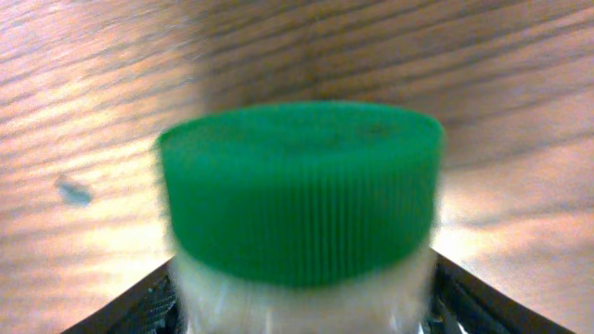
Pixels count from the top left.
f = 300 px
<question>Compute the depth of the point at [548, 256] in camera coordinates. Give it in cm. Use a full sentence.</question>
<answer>The z-distance from the camera to the point at [548, 256] is 11.7 cm.</answer>
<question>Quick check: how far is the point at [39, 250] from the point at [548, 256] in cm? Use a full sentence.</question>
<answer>The straight-line distance between the point at [39, 250] and the point at [548, 256] is 22.2 cm.</answer>
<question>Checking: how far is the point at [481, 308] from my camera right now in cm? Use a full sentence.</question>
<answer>The camera sees the point at [481, 308] at a depth of 6.1 cm.</answer>
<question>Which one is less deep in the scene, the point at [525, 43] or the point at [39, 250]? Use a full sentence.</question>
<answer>In this photo, of the point at [525, 43] and the point at [39, 250], the one closer to the camera is the point at [525, 43].</answer>
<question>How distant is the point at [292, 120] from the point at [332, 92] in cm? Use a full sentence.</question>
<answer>The estimated distance from the point at [292, 120] to the point at [332, 92] is 1.7 cm.</answer>
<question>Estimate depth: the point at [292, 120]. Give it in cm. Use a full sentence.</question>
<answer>Measured from the camera, the point at [292, 120] is 10.3 cm away.</answer>
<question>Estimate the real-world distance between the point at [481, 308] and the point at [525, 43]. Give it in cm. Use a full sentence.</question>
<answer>The straight-line distance between the point at [481, 308] and the point at [525, 43] is 8.1 cm.</answer>
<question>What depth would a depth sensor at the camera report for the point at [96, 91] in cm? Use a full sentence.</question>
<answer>The distance from the camera to the point at [96, 91] is 11.1 cm.</answer>
